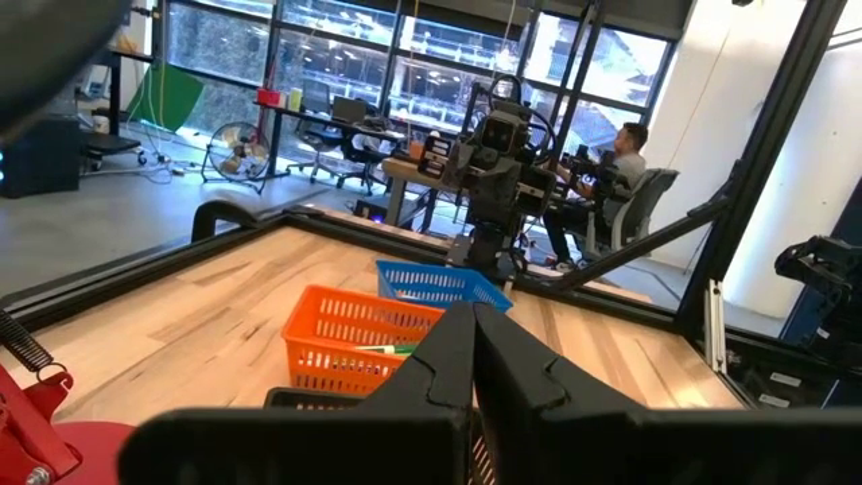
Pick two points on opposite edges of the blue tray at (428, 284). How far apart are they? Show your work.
True size: about 16.0 cm
Opposite edges: (378, 280), (503, 293)
Size in pixels = sqrt((503 - 378)^2 + (293 - 280)^2) = 126 px
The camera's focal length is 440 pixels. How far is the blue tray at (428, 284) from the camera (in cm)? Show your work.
Depth = focal length * true size / size in pixels = 440 * 16.0 / 126 = 55.9 cm
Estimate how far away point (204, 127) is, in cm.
433.1
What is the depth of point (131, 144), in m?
3.675
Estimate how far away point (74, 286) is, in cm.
42.1
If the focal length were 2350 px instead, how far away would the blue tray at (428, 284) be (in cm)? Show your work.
Depth = focal length * true size / size in pixels = 2350 * 16.0 / 126 = 298.4 cm
